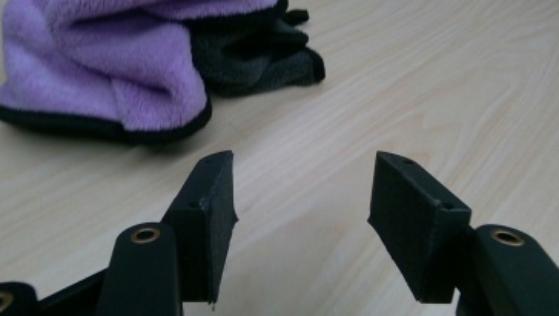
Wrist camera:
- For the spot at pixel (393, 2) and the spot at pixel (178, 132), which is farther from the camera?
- the spot at pixel (393, 2)
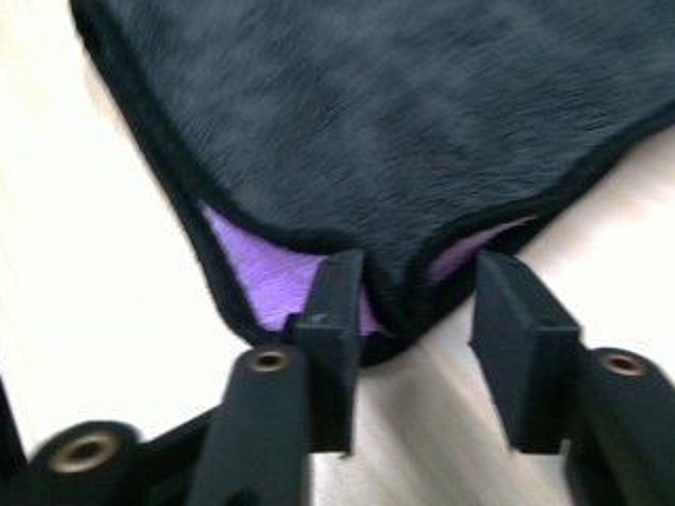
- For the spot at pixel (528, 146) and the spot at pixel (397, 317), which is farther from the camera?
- the spot at pixel (528, 146)
